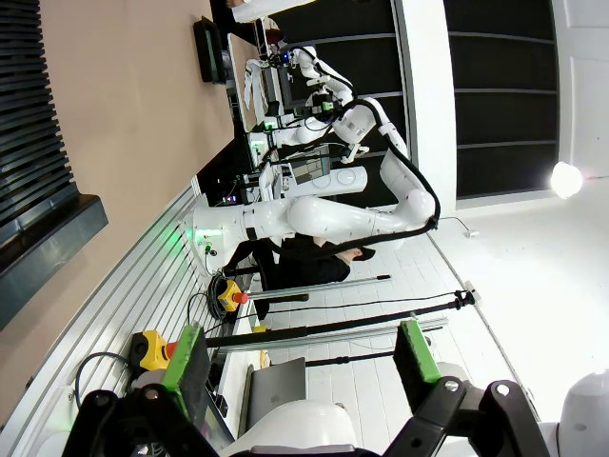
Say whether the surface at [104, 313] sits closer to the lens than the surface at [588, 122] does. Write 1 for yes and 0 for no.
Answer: 1
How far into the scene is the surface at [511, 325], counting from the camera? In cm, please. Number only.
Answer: 297
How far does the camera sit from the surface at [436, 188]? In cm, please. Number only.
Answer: 495
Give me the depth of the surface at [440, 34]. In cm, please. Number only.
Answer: 387
